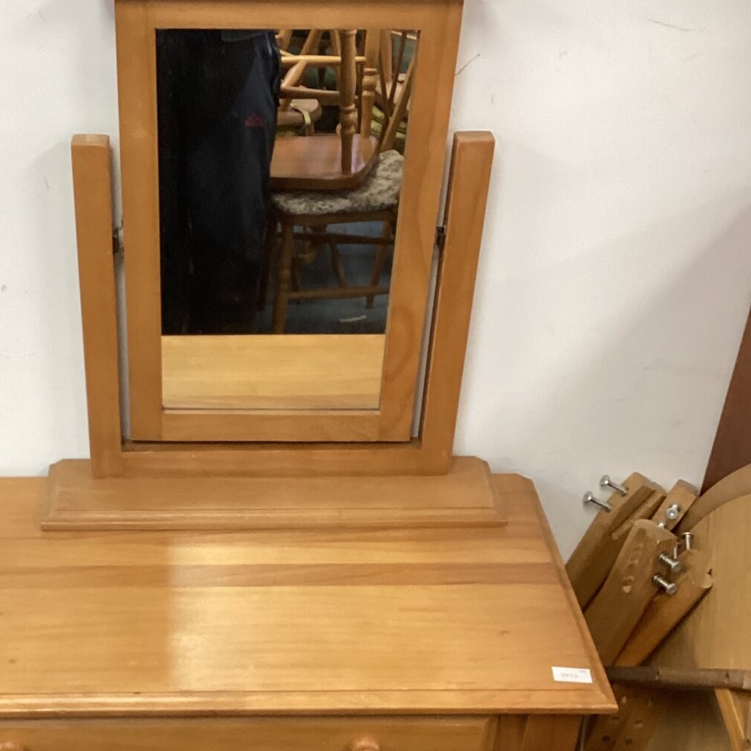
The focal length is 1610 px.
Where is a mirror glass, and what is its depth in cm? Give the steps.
Location: (278, 213)
Edge pixels: (264, 406), (293, 30)
Size in pixels = sqrt((293 - 264)^2 + (406 - 30)^2) = 377 px
Real size: about 43.5 cm
Distance from the camera = focal length * real size / size in pixels = 1610 * 43.5 / 377 = 185.8 cm
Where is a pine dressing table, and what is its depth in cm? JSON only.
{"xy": [221, 508], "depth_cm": 198.4}
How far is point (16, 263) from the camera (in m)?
1.95
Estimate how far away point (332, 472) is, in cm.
204.6
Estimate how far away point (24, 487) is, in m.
2.07
